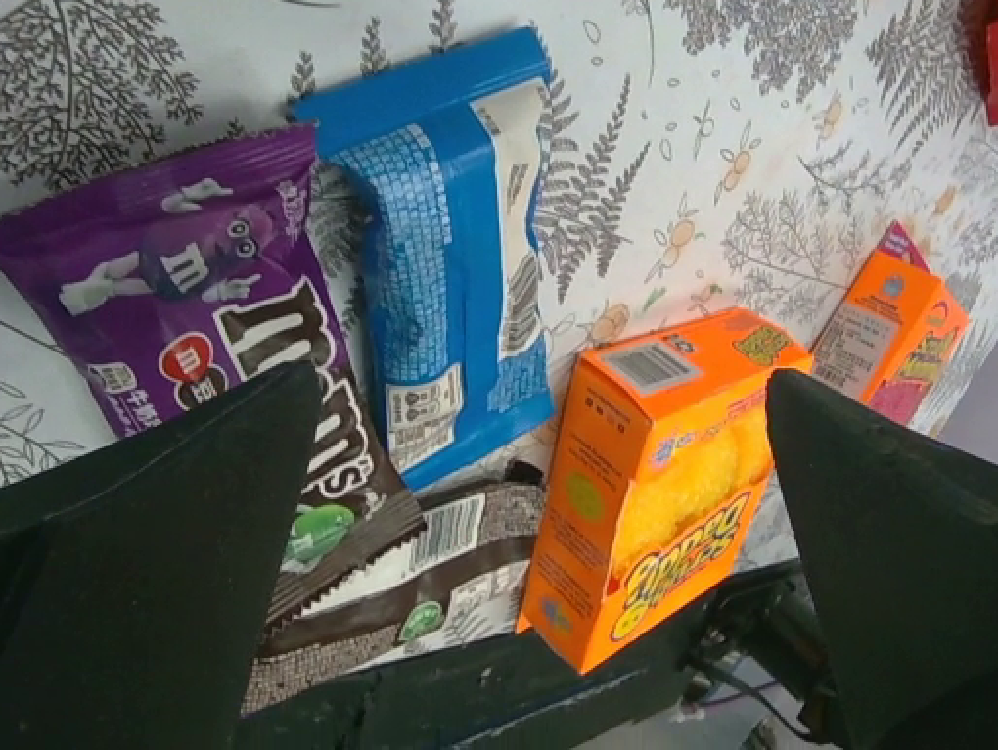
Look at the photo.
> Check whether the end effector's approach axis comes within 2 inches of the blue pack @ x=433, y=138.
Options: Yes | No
Yes
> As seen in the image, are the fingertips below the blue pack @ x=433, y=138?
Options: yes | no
yes
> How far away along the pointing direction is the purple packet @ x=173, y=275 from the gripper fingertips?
0.7 inches
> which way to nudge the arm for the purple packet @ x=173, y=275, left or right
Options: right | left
left
